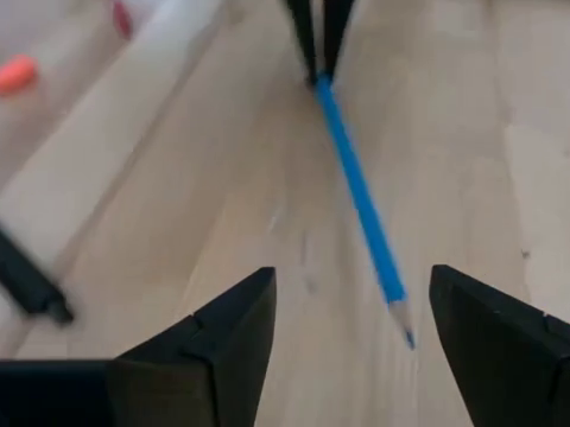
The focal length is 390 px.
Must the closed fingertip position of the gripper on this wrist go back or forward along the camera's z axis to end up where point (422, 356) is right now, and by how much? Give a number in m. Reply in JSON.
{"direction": "forward", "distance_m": 0.032}

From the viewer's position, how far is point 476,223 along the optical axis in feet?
0.58

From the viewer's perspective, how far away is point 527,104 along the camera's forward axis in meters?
0.23

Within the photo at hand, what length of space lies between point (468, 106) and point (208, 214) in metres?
0.17

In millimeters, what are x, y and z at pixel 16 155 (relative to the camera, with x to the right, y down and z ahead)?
(-126, -27, 190)

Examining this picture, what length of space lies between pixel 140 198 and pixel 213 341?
12.8 centimetres

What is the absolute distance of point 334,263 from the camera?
0.531 feet

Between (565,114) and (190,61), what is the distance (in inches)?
9.34

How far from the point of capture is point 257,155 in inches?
7.72

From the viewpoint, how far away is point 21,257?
0.499 ft

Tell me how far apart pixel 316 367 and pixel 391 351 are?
0.095 feet

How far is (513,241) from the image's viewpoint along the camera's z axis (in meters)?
0.17

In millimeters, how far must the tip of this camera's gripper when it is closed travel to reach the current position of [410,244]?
71

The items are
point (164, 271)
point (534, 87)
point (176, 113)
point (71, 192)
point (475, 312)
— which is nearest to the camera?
point (475, 312)

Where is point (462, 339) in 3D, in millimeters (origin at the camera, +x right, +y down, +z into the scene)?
(40, 29, 84)

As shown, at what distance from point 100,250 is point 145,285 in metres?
0.03

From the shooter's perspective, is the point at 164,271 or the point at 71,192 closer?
the point at 164,271

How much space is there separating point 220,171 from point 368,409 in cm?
12.2

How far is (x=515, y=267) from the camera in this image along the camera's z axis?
16.3 centimetres

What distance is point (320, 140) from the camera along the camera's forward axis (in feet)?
0.67

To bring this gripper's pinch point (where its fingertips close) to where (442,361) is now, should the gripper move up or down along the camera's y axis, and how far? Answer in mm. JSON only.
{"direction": "down", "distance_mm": 36}

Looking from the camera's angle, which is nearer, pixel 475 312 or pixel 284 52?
pixel 475 312

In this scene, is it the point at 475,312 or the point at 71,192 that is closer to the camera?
the point at 475,312

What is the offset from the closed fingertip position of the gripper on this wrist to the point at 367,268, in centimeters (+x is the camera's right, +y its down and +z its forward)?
(1.6, 0.4, 5.3)

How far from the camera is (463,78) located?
0.800 ft

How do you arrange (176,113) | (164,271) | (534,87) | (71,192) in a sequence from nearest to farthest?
1. (164,271)
2. (71,192)
3. (176,113)
4. (534,87)

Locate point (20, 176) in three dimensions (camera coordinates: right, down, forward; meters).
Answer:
(-0.119, -0.017, 0.183)
